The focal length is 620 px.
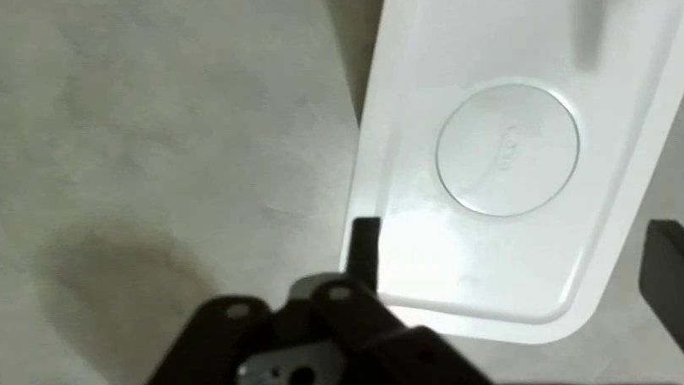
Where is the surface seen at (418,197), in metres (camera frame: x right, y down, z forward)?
(0.030, 0.002, 0.237)

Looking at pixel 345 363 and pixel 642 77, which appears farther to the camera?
pixel 642 77

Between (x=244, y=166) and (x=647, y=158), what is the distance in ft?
0.827

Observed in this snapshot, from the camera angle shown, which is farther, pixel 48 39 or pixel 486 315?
pixel 48 39

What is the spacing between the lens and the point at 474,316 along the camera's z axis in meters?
0.258

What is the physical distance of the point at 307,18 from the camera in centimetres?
35.8

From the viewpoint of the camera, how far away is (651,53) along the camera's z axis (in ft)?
0.666

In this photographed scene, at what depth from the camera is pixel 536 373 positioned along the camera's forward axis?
462 millimetres

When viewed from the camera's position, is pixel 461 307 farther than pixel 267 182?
No

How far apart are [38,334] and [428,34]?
1.280 feet

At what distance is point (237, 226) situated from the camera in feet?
1.383

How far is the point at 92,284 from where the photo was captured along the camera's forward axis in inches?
17.63

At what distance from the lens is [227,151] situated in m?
0.398

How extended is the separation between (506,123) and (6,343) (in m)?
0.413

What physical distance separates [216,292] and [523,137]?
0.938 feet

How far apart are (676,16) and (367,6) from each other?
0.625 ft

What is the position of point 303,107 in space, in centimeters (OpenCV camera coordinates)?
(-2.3, -5.2, 38.2)

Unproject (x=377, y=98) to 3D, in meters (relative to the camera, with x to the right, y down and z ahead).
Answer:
(0.013, -0.033, 0.219)

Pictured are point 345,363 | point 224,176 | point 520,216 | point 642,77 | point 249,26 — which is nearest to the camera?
point 345,363

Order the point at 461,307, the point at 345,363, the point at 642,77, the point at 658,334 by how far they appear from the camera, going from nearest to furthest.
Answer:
1. the point at 345,363
2. the point at 642,77
3. the point at 461,307
4. the point at 658,334

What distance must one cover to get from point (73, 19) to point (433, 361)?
34.4 centimetres

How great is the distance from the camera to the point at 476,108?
219mm

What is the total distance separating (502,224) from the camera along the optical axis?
23.8 cm
